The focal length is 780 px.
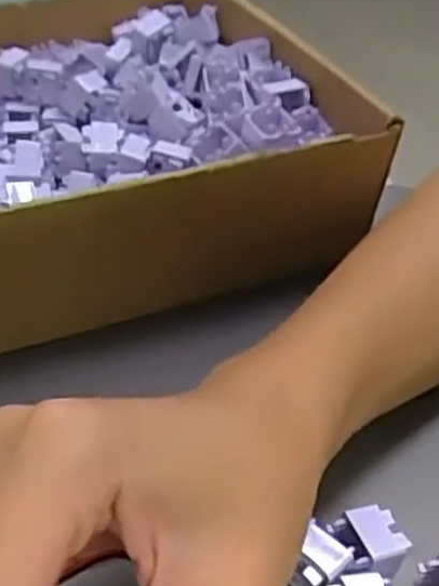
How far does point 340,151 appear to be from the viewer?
0.335m

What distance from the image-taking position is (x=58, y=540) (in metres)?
0.143

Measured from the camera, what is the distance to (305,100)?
15.15 inches

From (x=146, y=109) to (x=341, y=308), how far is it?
6.73 inches

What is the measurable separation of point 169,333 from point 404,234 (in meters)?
0.104

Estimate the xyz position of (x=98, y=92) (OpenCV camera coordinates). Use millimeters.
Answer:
(-65, -104, 423)

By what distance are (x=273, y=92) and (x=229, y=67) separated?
0.111 ft

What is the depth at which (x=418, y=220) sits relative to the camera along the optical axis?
32.0cm

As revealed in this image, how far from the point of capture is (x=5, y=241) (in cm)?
27.9

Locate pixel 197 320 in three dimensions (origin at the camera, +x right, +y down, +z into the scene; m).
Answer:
(-0.010, 0.013, 0.349)

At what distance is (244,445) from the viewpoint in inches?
7.39

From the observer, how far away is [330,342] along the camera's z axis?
0.804 ft

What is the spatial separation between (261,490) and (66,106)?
0.301 meters

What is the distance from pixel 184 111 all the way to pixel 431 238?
0.143m

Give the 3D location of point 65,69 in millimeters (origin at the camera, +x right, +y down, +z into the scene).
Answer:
(-86, -121, 440)

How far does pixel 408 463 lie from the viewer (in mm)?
297

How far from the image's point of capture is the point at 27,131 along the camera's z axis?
41.4cm
